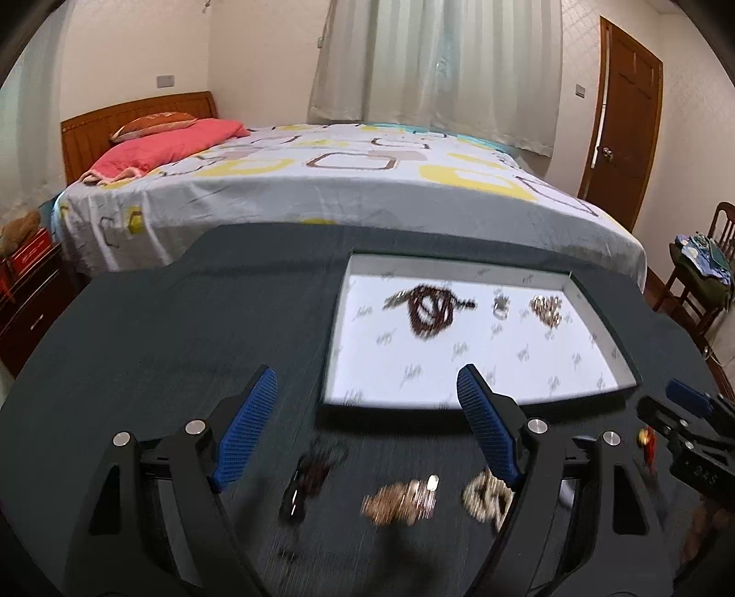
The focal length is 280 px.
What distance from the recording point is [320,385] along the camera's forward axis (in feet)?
0.758

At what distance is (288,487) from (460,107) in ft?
6.303

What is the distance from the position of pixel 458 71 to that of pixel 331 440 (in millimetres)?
1925

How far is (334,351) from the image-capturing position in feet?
0.775

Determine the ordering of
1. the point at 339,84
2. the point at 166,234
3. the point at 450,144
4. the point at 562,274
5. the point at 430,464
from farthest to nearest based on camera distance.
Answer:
the point at 339,84 > the point at 450,144 > the point at 166,234 > the point at 562,274 > the point at 430,464

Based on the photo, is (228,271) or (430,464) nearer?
(430,464)

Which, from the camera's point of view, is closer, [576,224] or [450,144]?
[576,224]

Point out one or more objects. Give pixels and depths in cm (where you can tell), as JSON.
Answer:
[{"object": "bed", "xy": [349, 184], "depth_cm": 51.2}, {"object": "pearl ring", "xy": [501, 308]}, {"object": "gold brooch", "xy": [547, 310], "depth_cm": 30.5}, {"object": "chair", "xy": [703, 285]}, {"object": "white-lined tray", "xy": [483, 368]}, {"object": "wooden door", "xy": [625, 129]}]

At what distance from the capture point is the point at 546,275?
1.138 feet

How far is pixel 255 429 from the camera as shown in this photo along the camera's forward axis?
9.1 cm

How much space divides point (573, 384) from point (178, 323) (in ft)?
1.440

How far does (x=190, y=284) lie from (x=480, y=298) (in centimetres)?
38.2

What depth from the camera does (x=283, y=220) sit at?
539mm

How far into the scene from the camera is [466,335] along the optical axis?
0.284 m

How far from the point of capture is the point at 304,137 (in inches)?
42.64

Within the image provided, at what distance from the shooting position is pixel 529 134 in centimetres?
142.9

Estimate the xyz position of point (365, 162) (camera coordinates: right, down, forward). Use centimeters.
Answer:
(-0.6, -33.3, 65.1)

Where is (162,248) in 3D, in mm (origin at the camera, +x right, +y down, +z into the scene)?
(-540, -127, 595)
